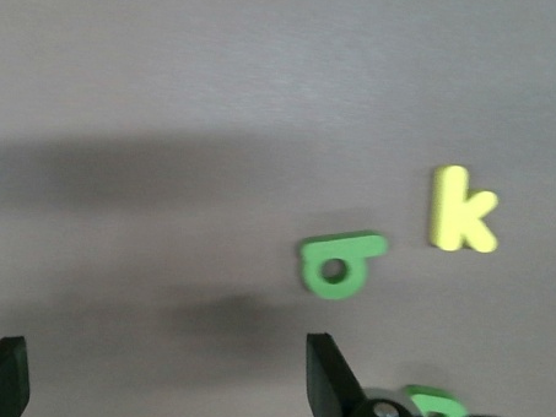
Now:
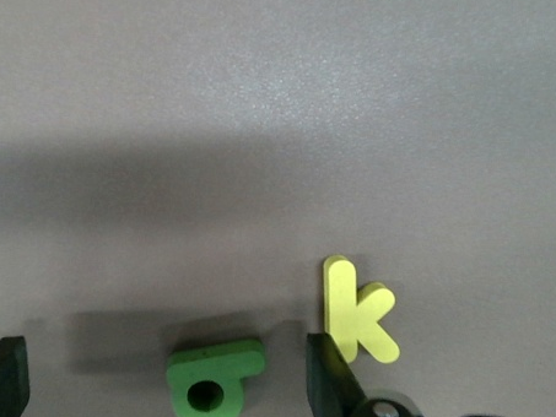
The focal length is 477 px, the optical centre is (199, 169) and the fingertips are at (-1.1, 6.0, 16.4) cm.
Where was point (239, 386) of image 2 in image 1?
[363, 264]
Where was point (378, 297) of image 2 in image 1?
[483, 197]
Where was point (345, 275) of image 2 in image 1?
[458, 177]
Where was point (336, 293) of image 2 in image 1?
[448, 193]
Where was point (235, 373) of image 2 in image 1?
[360, 253]
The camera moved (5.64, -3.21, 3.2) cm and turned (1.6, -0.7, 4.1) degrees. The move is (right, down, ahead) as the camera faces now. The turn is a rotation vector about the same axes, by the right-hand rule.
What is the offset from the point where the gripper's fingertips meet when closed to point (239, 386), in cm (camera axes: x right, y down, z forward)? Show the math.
Match in image 1: (363, 264)
Lens distortion: small
Without the rotation = (363, 264) rotated by (-1.6, 0.7, -4.1) degrees = (377, 266)
Disparity in x = 377 - 239 = 138 px
Pixels from centre = 377 - 199 = 178 px
Depth = (focal length * move right - pixels from centre * move ahead) / disparity = (477 * 5.64 - 178 * 3.2) / 138 = (2690.28 - 569.6) / 138 = 2120.68 / 138 = 15.4 cm
Right of the camera = (x - centre x) * depth / focal length = (239 - 199) * 15.4 / 477 = 1.3 cm
Down from the camera = (y - centre y) * depth / focal length = (386 - 169) * 15.4 / 477 = 7.0 cm
Offset = (right, down, depth) - fingertips = (1.3, 7.0, 15.4) - (-1.1, 6.0, 16.4) = (2.4, 1.0, -1.0) cm
If I closed now, would that point be between the fingertips? maybe
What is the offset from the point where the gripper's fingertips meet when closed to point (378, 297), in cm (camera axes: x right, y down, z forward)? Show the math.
Match in image 1: (483, 197)
Lens distortion: small
Without the rotation = (483, 197) rotated by (-1.6, 0.7, -4.1) degrees = (493, 190)
Disparity in x = 493 - 378 = 115 px
Pixels from centre = 493 - 199 = 294 px
Depth = (focal length * move right - pixels from centre * move ahead) / disparity = (477 * 5.64 - 294 * 3.2) / 115 = (2690.28 - 940.8) / 115 = 1749.48 / 115 = 15.2 cm
Right of the camera = (x - centre x) * depth / focal length = (378 - 199) * 15.2 / 477 = 5.7 cm
Down from the camera = (y - centre y) * depth / focal length = (297 - 169) * 15.2 / 477 = 4.1 cm
Offset = (right, down, depth) - fingertips = (5.7, 4.1, 15.2) - (-1.1, 6.0, 16.4) = (6.8, -1.9, -1.2) cm
If I closed now, would that point be between the fingertips? no
